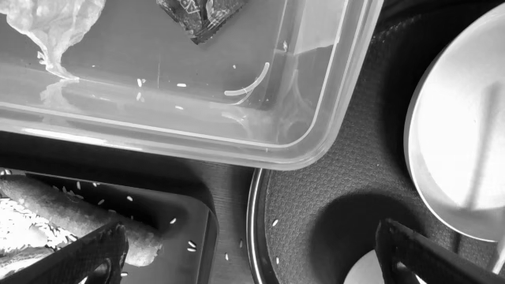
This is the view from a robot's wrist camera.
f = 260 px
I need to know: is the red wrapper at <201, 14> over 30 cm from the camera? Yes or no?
No.
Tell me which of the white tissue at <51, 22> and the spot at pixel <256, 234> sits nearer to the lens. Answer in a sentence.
The white tissue at <51, 22> is in front.
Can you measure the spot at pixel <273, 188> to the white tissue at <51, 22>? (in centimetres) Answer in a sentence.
My estimate is 18.7 cm.
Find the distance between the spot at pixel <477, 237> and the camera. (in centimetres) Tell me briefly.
20.3 cm or so.
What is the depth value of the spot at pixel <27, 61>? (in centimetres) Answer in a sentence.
It's 17.8 cm away.
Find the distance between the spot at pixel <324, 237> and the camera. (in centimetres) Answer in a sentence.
Its depth is about 22.1 cm.
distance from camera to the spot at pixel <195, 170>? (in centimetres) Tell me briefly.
Around 20.5 cm.
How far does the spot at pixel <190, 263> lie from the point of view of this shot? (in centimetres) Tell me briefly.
Maybe 21.9 cm.
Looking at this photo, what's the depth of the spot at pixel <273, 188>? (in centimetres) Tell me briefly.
Roughly 20.8 cm.
